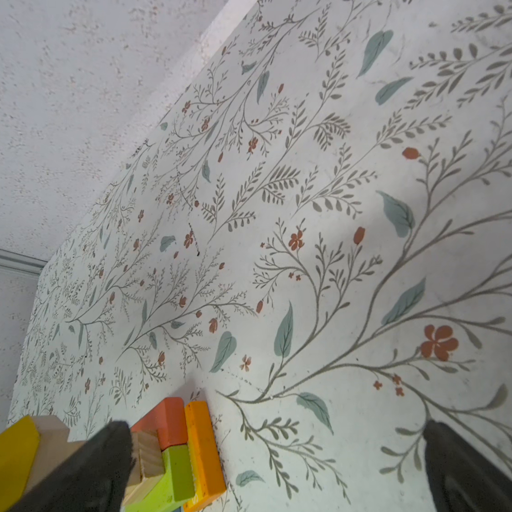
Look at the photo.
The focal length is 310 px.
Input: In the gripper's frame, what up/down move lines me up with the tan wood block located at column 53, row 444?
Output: 2.4 inches down
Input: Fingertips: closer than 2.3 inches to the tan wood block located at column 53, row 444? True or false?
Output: false
